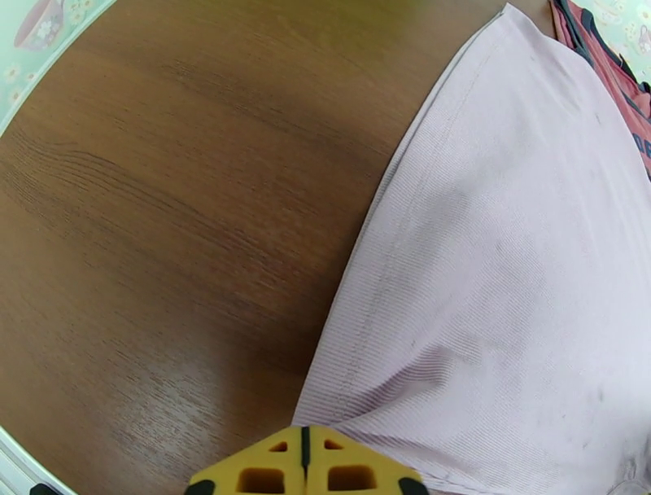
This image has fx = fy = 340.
1. Say the depth of the surface at (513,470). A rough figure will do.
Maybe 15 cm.
2. From the camera's point of view, how much farther is the surface at (461,402) than the surface at (329,457)? A rough figure will do.
8 cm, approximately.
3. Need to know the nearer one: the surface at (433,145) or the surface at (354,417).
The surface at (354,417), I think.
4. Not the pixel distance, the real one: how far is the surface at (513,470) from the surface at (461,402)? A rough figure will do.
8 cm or so.
5. Camera-to-surface at (224,263) range? A rough figure will do.
About 15 cm from the camera.
6. Tell me the distance between the camera and the surface at (200,169). A rough figure will do.
Estimated at 15 cm.
7. From the surface at (200,169), how far is the surface at (433,145)? A rough figure will do.
Approximately 12 cm.
